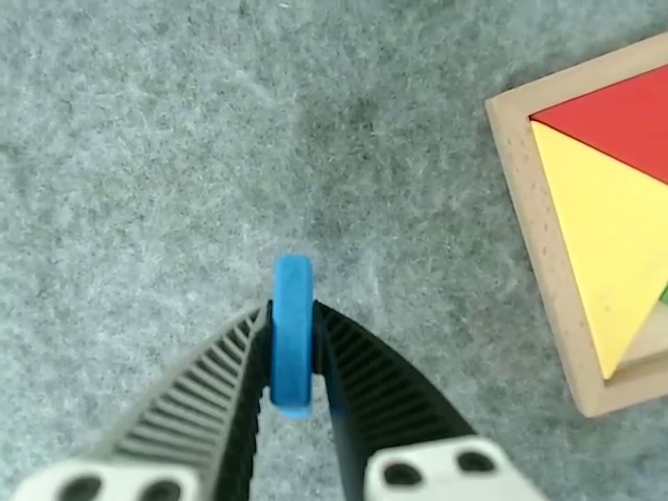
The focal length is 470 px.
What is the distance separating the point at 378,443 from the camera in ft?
0.272

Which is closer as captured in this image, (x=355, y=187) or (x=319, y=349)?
(x=319, y=349)

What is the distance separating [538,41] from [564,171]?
4.1 cm

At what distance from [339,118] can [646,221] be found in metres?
0.103

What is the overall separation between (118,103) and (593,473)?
21.4 centimetres

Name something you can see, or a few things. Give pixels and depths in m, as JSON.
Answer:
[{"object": "grey tabletop", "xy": [157, 125], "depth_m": 0.154}]

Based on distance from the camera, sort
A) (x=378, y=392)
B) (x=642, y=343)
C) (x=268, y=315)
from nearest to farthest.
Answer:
(x=378, y=392)
(x=268, y=315)
(x=642, y=343)

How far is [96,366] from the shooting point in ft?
0.553

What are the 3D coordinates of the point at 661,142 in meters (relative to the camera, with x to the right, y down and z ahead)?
(0.105, -0.032, 0.148)

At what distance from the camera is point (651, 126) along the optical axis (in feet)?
0.483

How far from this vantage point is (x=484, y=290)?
0.527ft

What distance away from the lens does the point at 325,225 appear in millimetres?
158

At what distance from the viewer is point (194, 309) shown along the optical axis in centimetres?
16.4

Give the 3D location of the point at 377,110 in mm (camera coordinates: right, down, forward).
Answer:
(17, -44, 152)

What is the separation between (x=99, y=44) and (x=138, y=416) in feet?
0.390

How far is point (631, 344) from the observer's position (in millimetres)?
159

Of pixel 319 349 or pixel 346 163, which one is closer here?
pixel 319 349

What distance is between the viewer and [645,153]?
148mm
